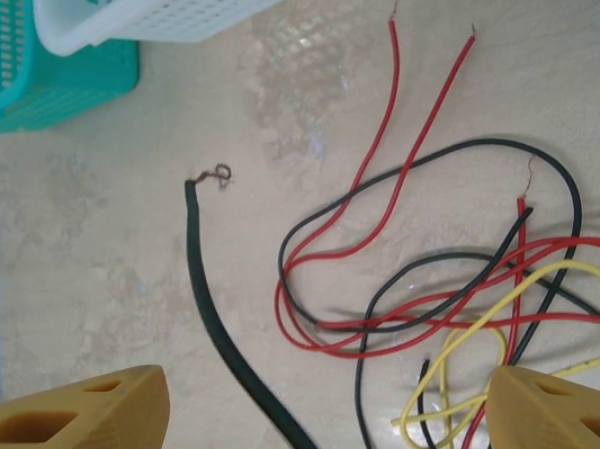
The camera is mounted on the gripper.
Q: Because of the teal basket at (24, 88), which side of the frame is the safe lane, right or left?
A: Right.
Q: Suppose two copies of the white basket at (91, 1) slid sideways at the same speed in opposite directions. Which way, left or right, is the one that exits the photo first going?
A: Left.
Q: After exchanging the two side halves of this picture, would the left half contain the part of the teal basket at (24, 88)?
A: No.
